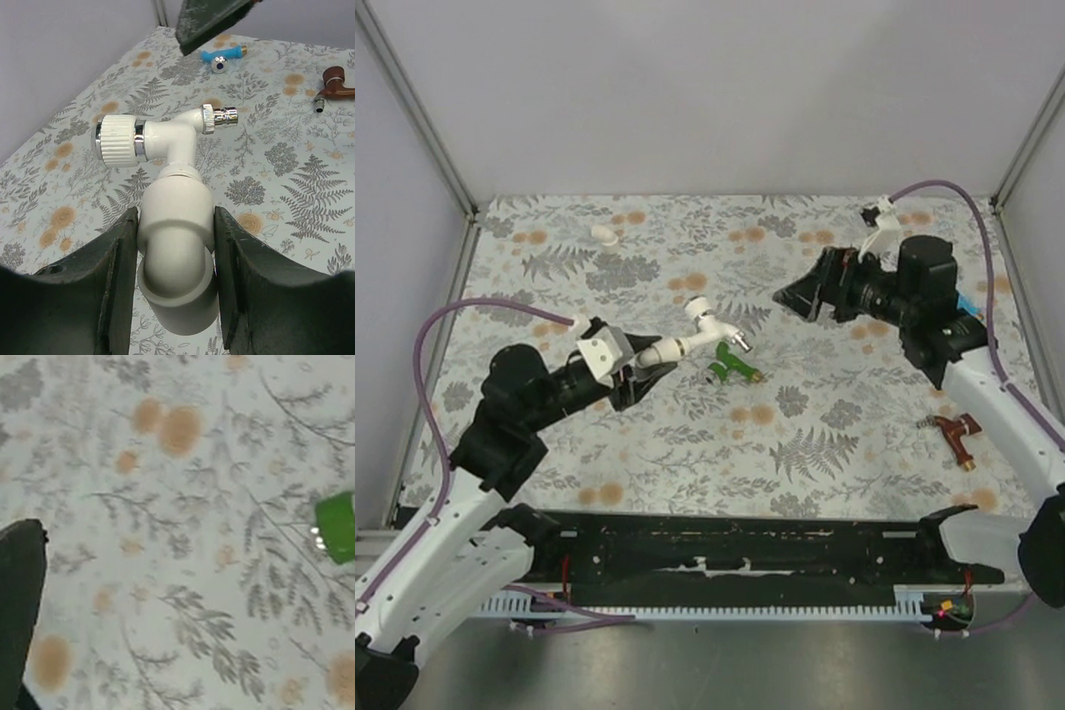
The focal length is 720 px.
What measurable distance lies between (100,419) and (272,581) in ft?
0.733

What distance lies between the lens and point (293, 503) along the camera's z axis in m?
0.443

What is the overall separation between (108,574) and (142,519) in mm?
49

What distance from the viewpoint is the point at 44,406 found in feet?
2.108

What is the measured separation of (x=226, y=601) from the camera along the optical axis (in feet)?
1.524

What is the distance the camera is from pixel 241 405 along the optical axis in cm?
48.8

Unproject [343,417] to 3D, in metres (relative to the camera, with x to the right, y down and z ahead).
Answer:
(0.103, -0.071, 0.430)

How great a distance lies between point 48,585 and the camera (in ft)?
1.926

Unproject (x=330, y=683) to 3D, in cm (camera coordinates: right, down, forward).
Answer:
(8.6, 8.4, 40.5)

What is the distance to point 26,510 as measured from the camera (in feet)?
2.054

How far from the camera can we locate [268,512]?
455 mm

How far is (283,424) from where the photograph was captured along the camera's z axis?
0.460 metres

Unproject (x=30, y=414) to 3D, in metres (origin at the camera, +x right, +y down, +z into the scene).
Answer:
(-0.132, -0.108, 0.652)

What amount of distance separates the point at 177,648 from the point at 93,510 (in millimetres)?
142

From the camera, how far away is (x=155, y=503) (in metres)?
0.526
